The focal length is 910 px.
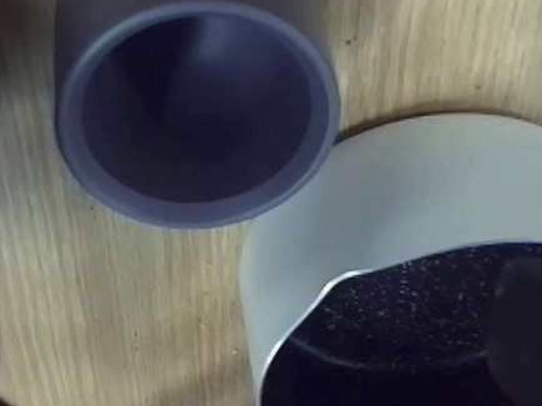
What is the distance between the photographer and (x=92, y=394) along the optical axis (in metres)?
0.478

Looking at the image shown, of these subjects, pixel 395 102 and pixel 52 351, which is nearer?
pixel 395 102

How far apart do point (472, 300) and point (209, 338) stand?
4.92 inches

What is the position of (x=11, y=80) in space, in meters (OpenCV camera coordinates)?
(-0.101, -0.048, 0.346)

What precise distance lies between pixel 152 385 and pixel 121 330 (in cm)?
4.5

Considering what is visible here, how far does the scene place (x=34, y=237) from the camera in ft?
1.316

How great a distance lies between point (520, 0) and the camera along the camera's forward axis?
1.171 feet

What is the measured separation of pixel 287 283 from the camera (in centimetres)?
36.2

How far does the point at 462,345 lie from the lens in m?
0.482

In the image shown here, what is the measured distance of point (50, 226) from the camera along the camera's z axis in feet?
1.306

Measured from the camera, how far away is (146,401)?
487mm

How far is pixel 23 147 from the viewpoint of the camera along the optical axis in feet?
1.210

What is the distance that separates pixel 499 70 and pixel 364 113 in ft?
0.170

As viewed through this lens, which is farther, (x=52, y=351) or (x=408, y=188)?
(x=52, y=351)

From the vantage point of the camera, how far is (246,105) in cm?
31.9

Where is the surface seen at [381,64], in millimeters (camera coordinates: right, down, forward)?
(41, -54, 367)

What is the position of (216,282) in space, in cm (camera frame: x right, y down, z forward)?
(-2.6, 3.7, 43.3)

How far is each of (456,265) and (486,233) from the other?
111 millimetres

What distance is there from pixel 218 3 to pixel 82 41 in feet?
0.139

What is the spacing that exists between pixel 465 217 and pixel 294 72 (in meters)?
0.091
